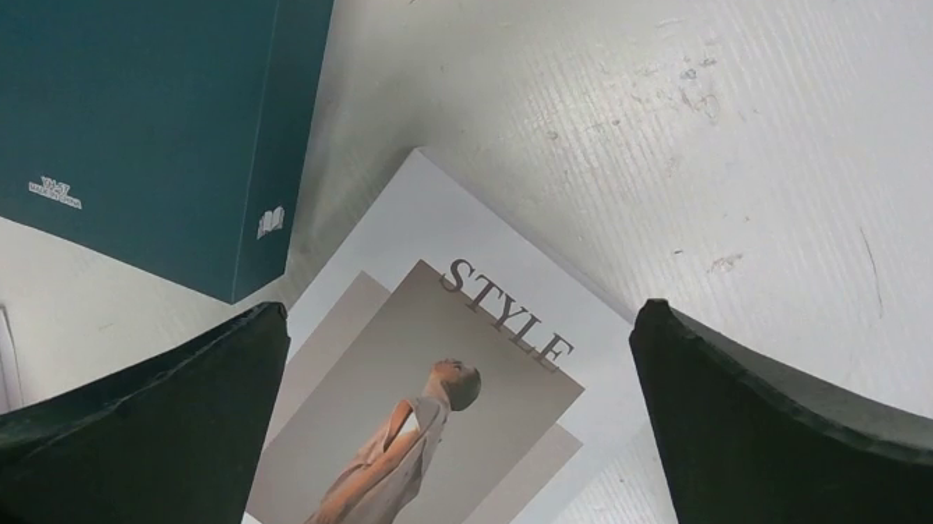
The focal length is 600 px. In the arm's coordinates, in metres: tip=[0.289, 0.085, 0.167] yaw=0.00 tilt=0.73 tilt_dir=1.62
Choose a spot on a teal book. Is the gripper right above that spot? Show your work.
Teal book: pixel (105, 27)
Where the gripper would land: (475, 240)
Offset right in the picture: about -0.137 m
Offset up in the picture: about 0.087 m
Picture right, in the arm's axes = (cos(yaw), sin(yaw)) = (cos(0.00), sin(0.00)) = (1.000, 0.000)
Picture up, in the arm's axes = (-sin(yaw), cos(yaw)) = (0.000, 1.000)
Move = offset right * picture right + offset up * picture up = -0.137 * (1.000, 0.000) + 0.087 * (0.000, 1.000) = (-0.137, 0.087) m
Goal = tip + move = (0.289, 0.085) + (-0.137, 0.087) = (0.152, 0.172) m
Distance to move = sqrt((-0.137)^2 + 0.087^2) = 0.162 m
Lined up (within 0.02 m)? 0.162 >= 0.02, so no
